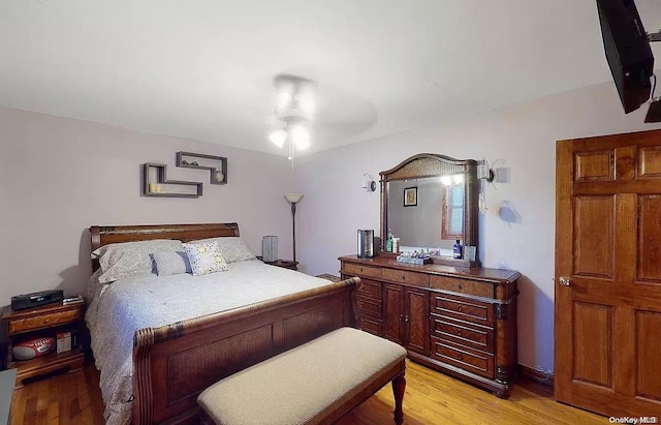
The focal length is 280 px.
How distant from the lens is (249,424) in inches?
46.6

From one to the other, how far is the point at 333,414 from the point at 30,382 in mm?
2681

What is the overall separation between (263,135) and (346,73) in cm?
182

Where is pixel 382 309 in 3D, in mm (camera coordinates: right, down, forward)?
(535, 996, 2904)

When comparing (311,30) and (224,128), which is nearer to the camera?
(311,30)

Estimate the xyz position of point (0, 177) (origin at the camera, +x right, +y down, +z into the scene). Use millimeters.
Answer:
(-2945, -313, 2525)

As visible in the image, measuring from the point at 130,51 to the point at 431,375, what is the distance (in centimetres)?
328

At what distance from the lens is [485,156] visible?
2680 millimetres

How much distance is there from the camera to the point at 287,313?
1.93 metres

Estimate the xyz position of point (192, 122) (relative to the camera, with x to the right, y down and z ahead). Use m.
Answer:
(-1.47, -0.96, 3.03)

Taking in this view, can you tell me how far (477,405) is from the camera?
208 cm

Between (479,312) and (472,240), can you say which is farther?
(472,240)

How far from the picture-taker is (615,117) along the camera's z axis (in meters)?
2.07

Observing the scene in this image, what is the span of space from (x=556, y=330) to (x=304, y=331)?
6.10 feet

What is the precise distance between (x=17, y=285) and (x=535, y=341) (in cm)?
463

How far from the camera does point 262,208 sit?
435 centimetres

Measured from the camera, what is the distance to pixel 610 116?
2.09 meters

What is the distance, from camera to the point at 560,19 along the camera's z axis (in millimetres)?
1456

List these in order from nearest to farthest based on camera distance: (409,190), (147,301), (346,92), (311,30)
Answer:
(311,30), (147,301), (346,92), (409,190)

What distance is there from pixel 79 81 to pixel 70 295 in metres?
2.09

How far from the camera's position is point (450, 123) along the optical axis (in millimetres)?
2918

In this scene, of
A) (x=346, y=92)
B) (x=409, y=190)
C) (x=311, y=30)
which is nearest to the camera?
(x=311, y=30)
